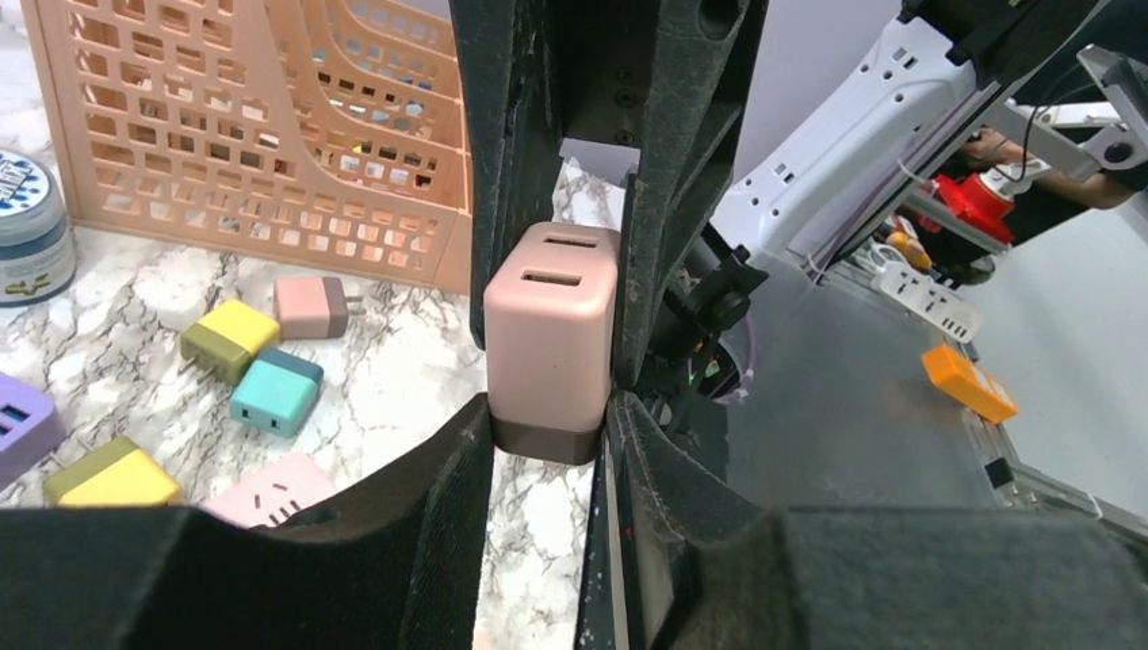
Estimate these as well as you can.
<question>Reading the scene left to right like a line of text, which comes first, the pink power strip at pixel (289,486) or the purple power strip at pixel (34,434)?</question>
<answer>the purple power strip</answer>
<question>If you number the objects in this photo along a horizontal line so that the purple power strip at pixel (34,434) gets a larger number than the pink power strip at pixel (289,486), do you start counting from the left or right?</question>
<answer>right</answer>
